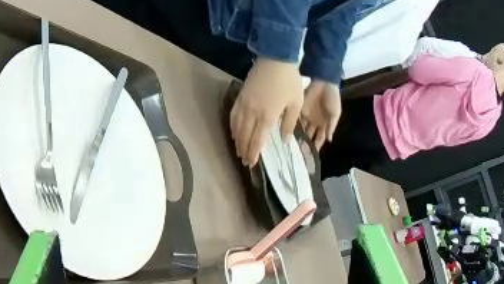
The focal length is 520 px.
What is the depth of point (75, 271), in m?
0.45
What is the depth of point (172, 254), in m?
0.61
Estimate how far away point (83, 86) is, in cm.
57.5
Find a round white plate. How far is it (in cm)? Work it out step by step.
Pixel: (113, 238)
Opposite edges: (22, 52), (132, 273)
Size in the image = √((132 − 22)² + (273 − 52)²) = 247 px
Actual size ≈ 25.1 cm
Distance = focal length × actual size / size in the image = 520 × 25.1 / 247 = 52.8 cm
